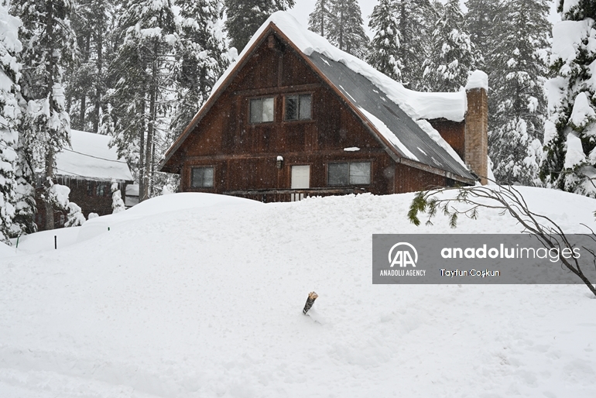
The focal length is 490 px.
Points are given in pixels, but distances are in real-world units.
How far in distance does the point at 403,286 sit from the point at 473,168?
15.7 meters

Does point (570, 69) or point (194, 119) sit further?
point (194, 119)

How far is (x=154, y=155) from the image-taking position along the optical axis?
32.0 m

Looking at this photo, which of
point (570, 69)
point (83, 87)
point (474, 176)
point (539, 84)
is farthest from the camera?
point (83, 87)

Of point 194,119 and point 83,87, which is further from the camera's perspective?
point 83,87

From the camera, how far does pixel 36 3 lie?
22.7 meters

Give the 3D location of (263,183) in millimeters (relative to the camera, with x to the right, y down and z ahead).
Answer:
(-1235, -584, 17662)

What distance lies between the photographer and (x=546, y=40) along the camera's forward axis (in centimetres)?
3002

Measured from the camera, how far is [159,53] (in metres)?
27.5

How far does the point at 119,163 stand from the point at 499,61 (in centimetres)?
2701

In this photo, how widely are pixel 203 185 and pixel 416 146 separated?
811 cm

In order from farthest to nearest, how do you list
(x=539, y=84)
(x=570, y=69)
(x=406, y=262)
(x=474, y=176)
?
1. (x=539, y=84)
2. (x=474, y=176)
3. (x=570, y=69)
4. (x=406, y=262)

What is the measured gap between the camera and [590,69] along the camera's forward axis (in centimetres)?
1059

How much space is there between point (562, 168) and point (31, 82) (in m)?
22.9

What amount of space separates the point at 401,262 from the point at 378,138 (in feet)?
21.8

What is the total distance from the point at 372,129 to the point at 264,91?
5104 millimetres

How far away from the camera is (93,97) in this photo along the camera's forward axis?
4549 centimetres

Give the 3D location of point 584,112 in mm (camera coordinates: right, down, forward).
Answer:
(6236, -1882, 10368)

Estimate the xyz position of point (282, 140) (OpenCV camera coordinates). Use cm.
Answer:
(-53, -209, 1734)

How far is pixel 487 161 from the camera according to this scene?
22773mm

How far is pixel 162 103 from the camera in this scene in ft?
89.9

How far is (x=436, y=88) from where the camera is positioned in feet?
110

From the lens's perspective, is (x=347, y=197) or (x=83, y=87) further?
(x=83, y=87)
